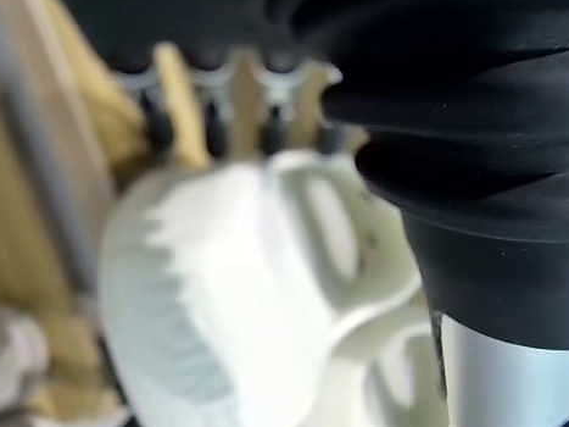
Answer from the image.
### Is the distance from the camera to pixel (445, 262) greater than the distance to pixel (45, 26)?
Options: Yes | No
No

### please estimate depth for pixel (468, 354)
Options: 6.6 cm | 10.5 cm
10.5 cm

### What's the camera's distance to pixel (87, 10)?
Options: 18.0 cm | 8.8 cm
8.8 cm

### Compute the depth of pixel (218, 22) in camera coordinates.
Options: 8.7 cm | 4.8 cm
8.7 cm

### what is distance of pixel (545, 401) to the camera
Options: 6.9 cm | 9.8 cm
9.8 cm

### What distance separates pixel (150, 139) from the camera?
Options: 17.6 cm | 10.4 cm
17.6 cm

### Next, the distance between pixel (545, 401) and pixel (45, 26).
Options: 45.2 cm | 20.9 cm | 97.7 cm | 211.3 cm
20.9 cm

